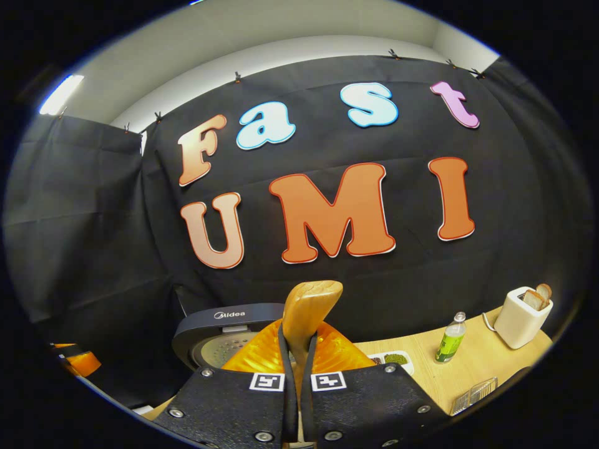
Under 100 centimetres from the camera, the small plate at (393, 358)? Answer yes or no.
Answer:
yes
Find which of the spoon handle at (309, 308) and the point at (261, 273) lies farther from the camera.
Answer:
the point at (261, 273)
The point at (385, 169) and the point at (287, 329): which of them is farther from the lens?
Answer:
the point at (385, 169)
